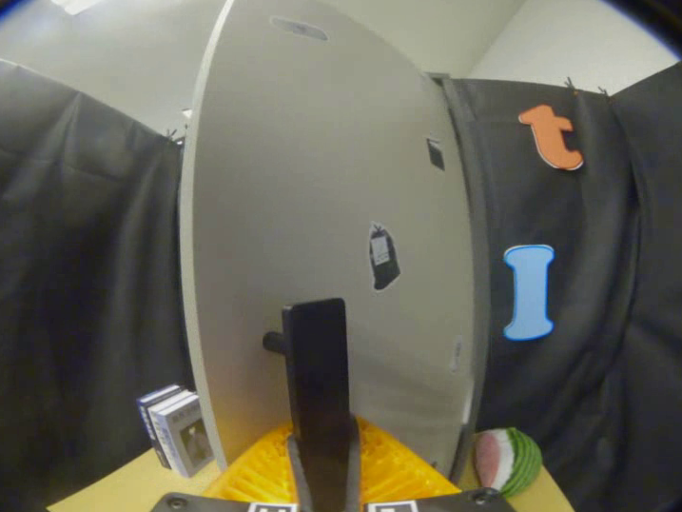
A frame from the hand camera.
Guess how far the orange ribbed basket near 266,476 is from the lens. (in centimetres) 7.7 centimetres from the camera.
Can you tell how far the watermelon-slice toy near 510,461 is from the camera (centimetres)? Looks like 46.3 centimetres.
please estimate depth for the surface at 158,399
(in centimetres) 59.4 centimetres, roughly.
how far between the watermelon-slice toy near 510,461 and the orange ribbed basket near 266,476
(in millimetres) Straight line: 700 millimetres.
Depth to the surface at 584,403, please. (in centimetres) It's roughly 69.6 centimetres from the lens.
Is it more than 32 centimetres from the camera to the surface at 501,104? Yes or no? yes
